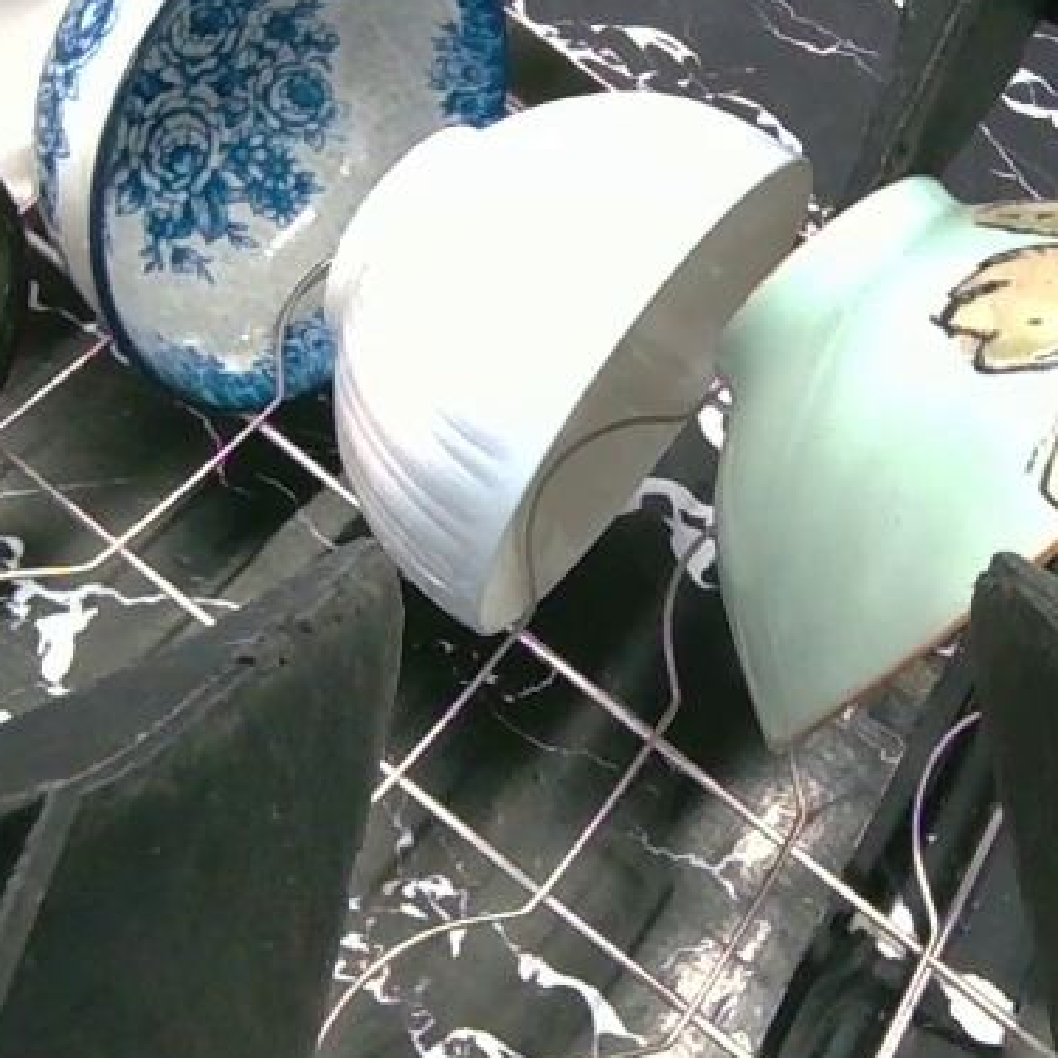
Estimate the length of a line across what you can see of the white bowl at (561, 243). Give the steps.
Physical size ≈ 7.4 cm
Edge pixels: (369, 203), (680, 426)
Apparent size = √((680 - 369)² + (426 - 203)²) = 383 px
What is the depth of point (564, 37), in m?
0.428
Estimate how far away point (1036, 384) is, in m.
0.167
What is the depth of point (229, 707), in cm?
9.8
